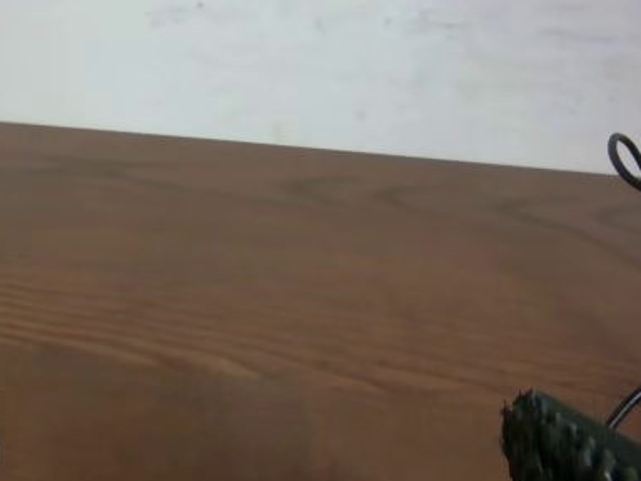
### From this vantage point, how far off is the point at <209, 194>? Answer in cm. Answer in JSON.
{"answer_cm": 50.2}

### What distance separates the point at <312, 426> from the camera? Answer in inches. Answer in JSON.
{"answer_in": 11.7}

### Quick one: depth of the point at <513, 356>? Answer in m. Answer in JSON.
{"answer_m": 0.364}

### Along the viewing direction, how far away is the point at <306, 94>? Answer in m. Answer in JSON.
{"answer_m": 0.579}

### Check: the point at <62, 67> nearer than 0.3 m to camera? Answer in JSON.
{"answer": false}

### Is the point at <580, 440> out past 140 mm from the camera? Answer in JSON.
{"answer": false}

